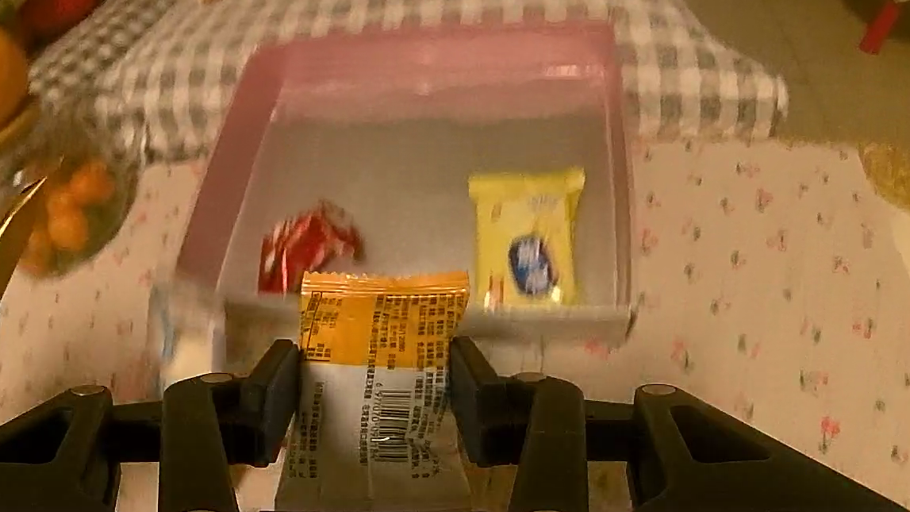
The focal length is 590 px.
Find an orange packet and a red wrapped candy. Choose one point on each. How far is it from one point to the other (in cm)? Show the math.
Orange packet: at (382, 321), depth ≈ 14.3 cm
Red wrapped candy: at (311, 242), depth ≈ 33.0 cm
Offset in the image plane ≈ 3.9 cm
Depth offset = 33.0 - 14.3 = 18.7 cm
Total distance = √(offset in the image plane² + depth offset²) = √(3.9² + 18.7²) = 19.1 cm
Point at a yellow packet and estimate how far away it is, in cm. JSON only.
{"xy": [529, 238], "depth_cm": 29.8}
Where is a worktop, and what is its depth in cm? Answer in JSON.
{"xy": [771, 266], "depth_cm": 28.0}
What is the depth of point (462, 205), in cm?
34.5
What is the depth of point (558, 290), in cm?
27.9
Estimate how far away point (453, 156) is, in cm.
36.8
